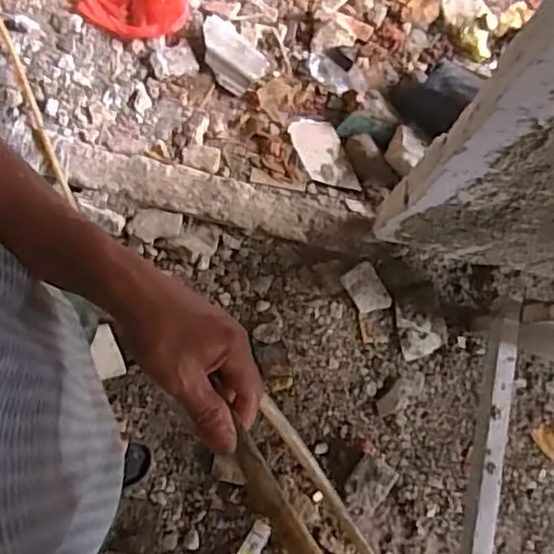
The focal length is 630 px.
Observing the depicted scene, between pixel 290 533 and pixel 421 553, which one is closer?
pixel 290 533

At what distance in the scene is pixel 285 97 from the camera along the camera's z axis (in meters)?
1.55

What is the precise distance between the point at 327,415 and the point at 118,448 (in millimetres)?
729

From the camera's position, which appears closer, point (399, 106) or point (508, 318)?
point (508, 318)

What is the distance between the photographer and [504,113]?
859mm

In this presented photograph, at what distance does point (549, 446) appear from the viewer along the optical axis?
1361 mm

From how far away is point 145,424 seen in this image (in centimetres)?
130.1

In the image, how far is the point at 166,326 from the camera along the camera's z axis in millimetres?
402

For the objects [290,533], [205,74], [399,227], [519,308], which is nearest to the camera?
[290,533]

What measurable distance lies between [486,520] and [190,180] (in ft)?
2.93

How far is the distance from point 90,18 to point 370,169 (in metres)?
0.80

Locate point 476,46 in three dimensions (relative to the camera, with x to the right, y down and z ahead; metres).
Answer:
(0.511, -0.596, 1.604)

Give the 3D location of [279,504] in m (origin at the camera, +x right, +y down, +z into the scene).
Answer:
(0.001, 0.137, 0.395)

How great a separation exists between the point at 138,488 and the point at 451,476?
2.074ft

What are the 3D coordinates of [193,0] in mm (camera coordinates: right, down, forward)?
(-221, -725, 1602)

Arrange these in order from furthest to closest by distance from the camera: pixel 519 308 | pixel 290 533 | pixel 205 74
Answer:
pixel 205 74, pixel 519 308, pixel 290 533

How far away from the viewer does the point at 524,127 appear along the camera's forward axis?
2.878 ft

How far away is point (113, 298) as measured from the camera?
40.3 cm

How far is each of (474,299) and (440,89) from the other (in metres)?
0.50

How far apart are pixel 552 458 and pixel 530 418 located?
0.287 feet

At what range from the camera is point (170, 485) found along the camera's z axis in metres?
1.29

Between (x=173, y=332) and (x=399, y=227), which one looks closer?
(x=173, y=332)

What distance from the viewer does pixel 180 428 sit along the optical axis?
132.4cm
